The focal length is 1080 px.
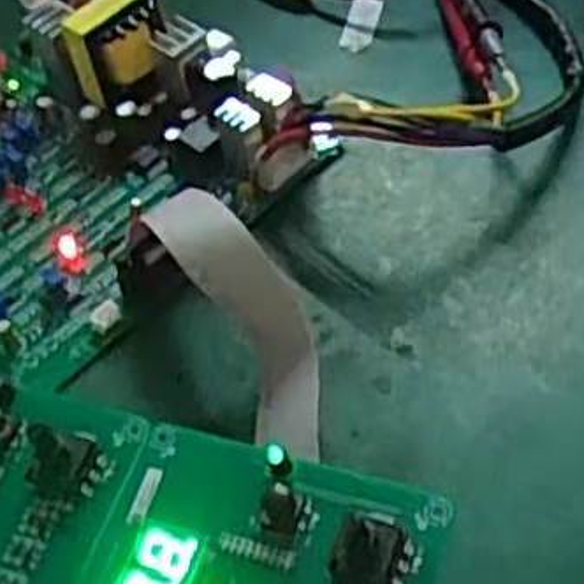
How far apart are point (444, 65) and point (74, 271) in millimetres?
197

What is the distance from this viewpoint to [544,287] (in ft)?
1.35

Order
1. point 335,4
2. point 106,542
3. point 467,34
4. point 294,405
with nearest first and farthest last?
point 106,542
point 294,405
point 467,34
point 335,4

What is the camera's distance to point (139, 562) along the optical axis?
31.9 centimetres

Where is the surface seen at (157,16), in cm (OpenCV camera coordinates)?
(-5.9, -12.1, 47.0)

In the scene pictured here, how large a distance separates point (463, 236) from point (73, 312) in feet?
0.51

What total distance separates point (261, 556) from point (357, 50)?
268 millimetres

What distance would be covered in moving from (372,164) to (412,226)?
3.6 cm

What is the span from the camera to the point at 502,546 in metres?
0.36

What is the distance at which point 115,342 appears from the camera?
1.364 feet

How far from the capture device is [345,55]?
0.51 meters

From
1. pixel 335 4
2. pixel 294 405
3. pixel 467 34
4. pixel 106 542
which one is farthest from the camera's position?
pixel 335 4

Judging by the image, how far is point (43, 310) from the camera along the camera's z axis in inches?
16.81

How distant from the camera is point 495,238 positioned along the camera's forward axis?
42.8cm

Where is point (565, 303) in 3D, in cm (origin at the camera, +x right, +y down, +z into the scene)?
(10.4, 0.4, 40.8)

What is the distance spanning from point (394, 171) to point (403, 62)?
8.3 cm

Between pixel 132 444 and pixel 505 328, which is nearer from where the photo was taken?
pixel 132 444

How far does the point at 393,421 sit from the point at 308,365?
36 millimetres

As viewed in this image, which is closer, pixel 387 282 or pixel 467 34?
pixel 387 282

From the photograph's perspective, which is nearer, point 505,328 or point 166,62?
point 505,328

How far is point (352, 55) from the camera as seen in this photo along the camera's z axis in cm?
50.7

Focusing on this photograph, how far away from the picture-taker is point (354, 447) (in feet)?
1.23

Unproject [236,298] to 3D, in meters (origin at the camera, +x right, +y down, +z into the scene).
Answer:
(-0.019, 0.002, 0.375)
